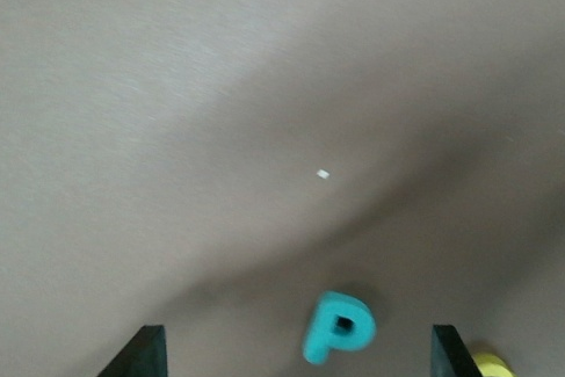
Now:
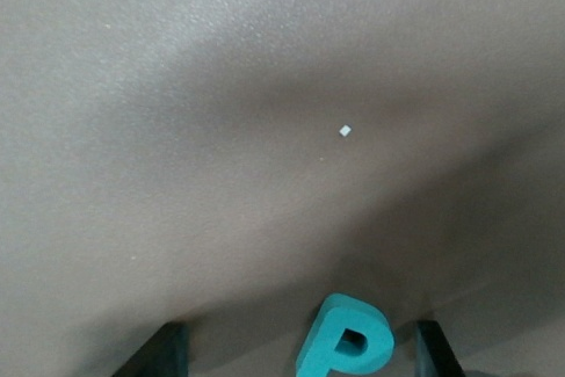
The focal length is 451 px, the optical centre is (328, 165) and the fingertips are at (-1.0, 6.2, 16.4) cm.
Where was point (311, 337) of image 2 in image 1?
[312, 323]
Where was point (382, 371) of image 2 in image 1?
[370, 348]
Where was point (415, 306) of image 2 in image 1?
[390, 298]
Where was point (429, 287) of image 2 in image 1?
[400, 282]
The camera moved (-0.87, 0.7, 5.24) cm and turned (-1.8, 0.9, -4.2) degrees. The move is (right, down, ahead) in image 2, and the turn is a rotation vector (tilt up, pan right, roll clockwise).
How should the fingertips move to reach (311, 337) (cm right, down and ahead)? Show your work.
Same point in image 1: (312, 323)
Lens distortion: small
Without the rotation = (312, 323) rotated by (1.8, -0.9, 4.2) degrees = (294, 306)
Shift in y = 306 - 337 = -31 px
Pixels from centre = 306 - 165 = 141 px
Depth = (focal length * move down - pixels from centre * move ahead) / shift = (451 * 0.7 - 141 * 5.24) / (-31) = (315.7 - 738.84) / (-31) = -423.14 / (-31) = 13.6 cm
Right of the camera = (x - centre x) * depth / focal length = (311 - 328) * 13.6 / 451 = -0.5 cm
Down from the camera = (y - centre y) * depth / focal length = (337 - 165) * 13.6 / 451 = 5.2 cm
From the fingertips = (right, down, depth) - fingertips = (-0.5, 5.2, 13.6) - (-1.0, 6.2, 16.4) = (0.5, -1.0, -2.8) cm
Would closing now pinch that exact spot? maybe
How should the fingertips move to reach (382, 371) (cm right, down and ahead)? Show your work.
Same point in image 1: (370, 348)
Lens distortion: small
Without the rotation = (370, 348) rotated by (1.8, -0.9, 4.2) degrees = (350, 334)
Shift in y = 334 - 371 = -37 px
Pixels from centre = 334 - 165 = 169 px
Depth = (focal length * move down - pixels from centre * move ahead) / shift = (451 * 0.7 - 169 * 5.24) / (-37) = (315.7 - 885.56) / (-37) = -569.86 / (-37) = 15.4 cm
Right of the camera = (x - centre x) * depth / focal length = (382 - 328) * 15.4 / 451 = 1.8 cm
Down from the camera = (y - centre y) * depth / focal length = (371 - 165) * 15.4 / 451 = 7.0 cm
From the fingertips = (right, down, depth) - fingertips = (1.8, 7.0, 15.4) - (-1.0, 6.2, 16.4) = (2.8, 0.8, -1.0) cm
Would closing now pinch that exact spot? maybe
